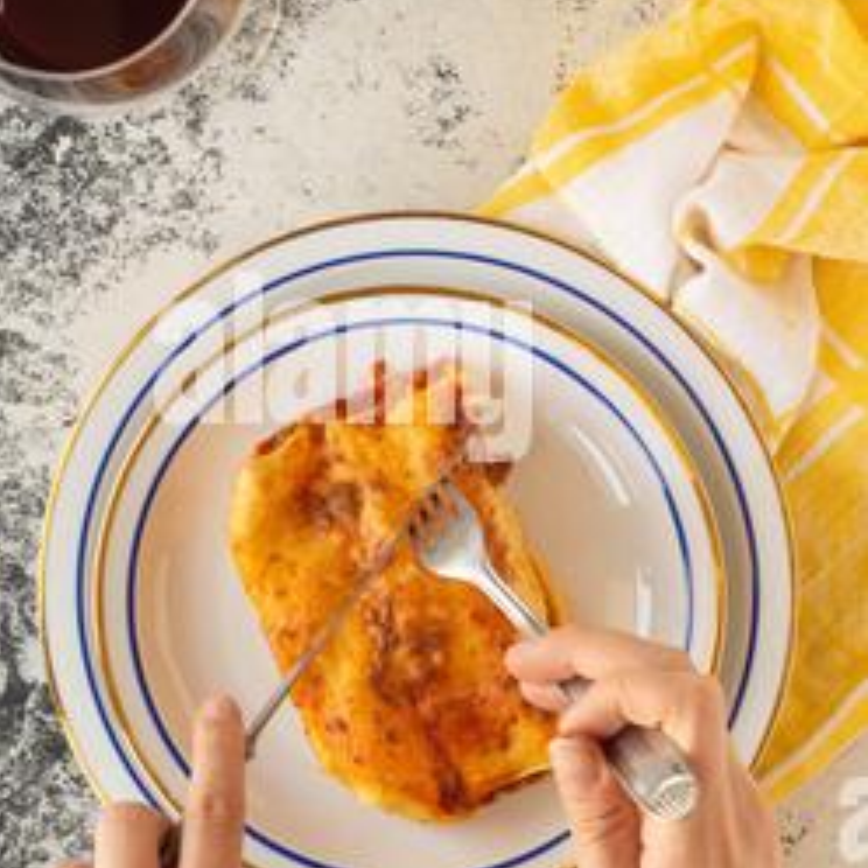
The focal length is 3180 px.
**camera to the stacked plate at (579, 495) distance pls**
111.0 cm

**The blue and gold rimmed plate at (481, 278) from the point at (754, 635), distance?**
15.5 cm

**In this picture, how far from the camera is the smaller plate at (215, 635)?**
111.9 cm

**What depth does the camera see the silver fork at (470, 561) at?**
106.6 cm

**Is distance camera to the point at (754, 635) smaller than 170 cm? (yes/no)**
Yes

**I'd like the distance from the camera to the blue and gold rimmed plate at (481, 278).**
110.7 cm

